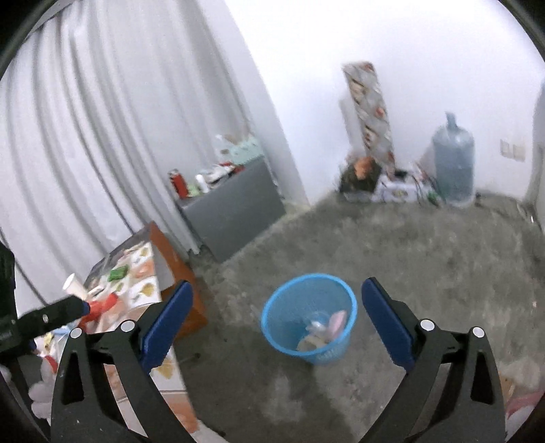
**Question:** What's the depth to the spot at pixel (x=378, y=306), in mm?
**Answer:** 87mm

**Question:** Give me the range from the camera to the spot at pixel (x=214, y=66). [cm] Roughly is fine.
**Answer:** 111cm

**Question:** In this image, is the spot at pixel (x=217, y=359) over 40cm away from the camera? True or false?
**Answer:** true

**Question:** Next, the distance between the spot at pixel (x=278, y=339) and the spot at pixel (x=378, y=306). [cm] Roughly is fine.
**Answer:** 52cm

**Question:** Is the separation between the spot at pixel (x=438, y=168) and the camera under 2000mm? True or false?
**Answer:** true

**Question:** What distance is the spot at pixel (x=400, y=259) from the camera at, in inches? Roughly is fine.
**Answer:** 30in

